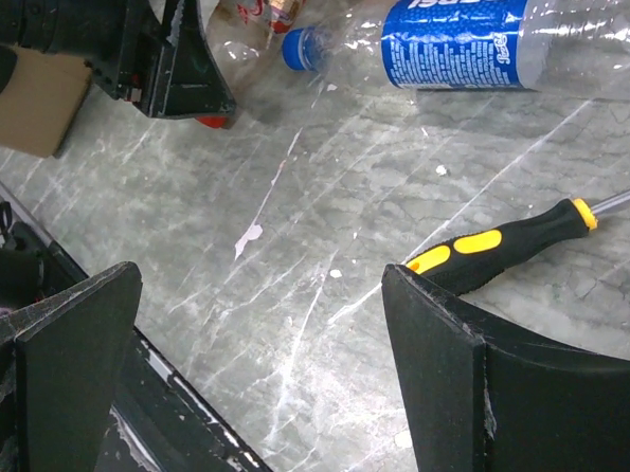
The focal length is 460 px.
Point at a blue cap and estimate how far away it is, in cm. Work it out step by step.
Pixel: (294, 49)
Endpoints: (292, 30), (296, 70)
Apparent size = sqrt((296 - 292)^2 + (70 - 30)^2) = 40 px
Actual size ≈ 2.9 cm
Depth = focal length * actual size / apparent size = 460 * 2.9 / 40 = 33.4 cm
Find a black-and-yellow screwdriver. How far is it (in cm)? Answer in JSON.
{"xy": [468, 259], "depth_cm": 23.7}
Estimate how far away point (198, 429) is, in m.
0.342
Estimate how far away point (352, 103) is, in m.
0.335
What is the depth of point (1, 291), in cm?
45.7
